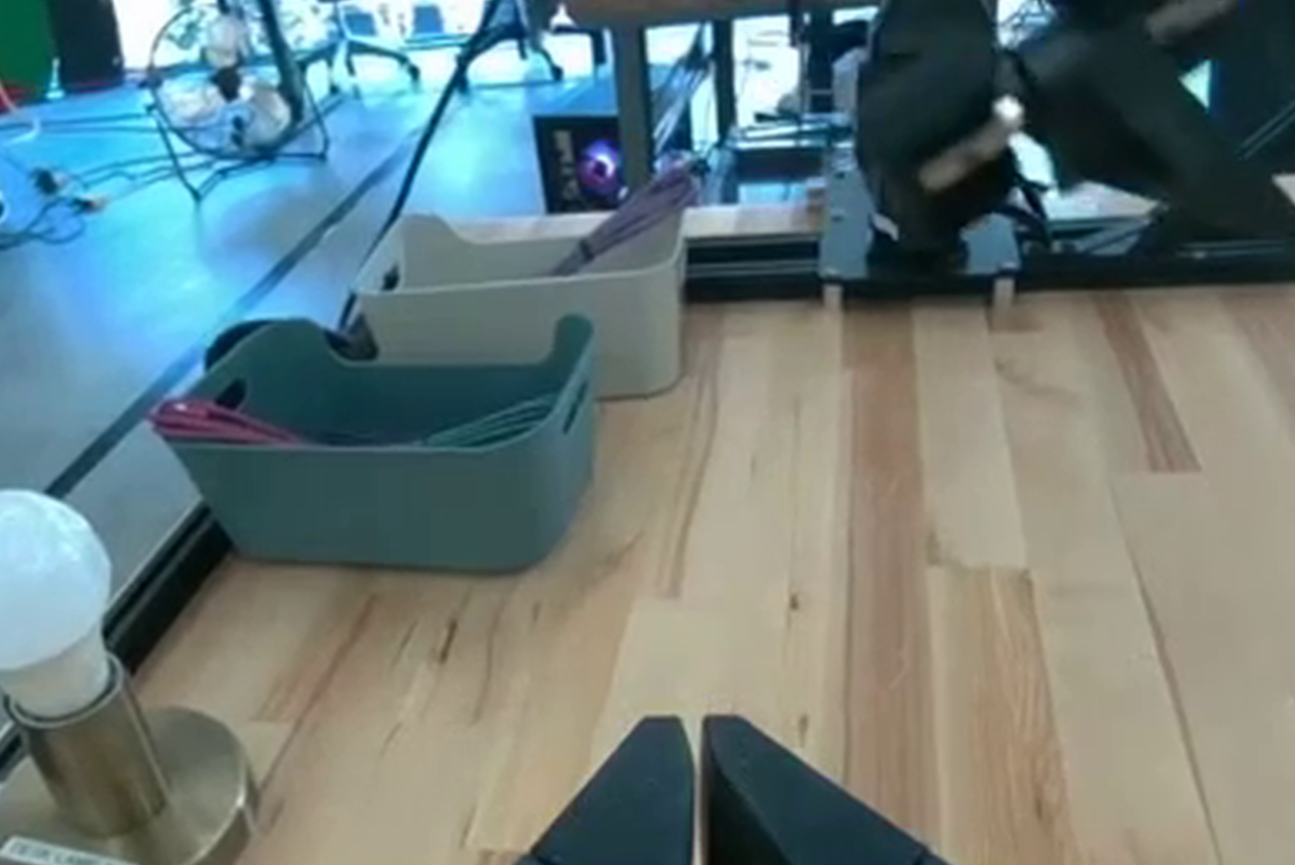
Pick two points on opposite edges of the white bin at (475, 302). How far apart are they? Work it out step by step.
Physical span ≈ 18.3 cm
Edge pixels: (362, 305), (679, 305)
Span in pixels = 679 - 362 = 317 px
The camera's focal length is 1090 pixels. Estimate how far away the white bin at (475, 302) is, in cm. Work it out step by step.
Depth = focal length * physical span / span in pixels = 1090 * 18.3 / 317 = 62.9 cm
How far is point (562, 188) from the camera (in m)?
2.591
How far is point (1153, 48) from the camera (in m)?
0.311
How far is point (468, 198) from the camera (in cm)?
325.4
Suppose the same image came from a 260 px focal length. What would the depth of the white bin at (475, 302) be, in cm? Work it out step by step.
Depth = focal length * physical span / span in pixels = 260 * 18.3 / 317 = 15.0 cm
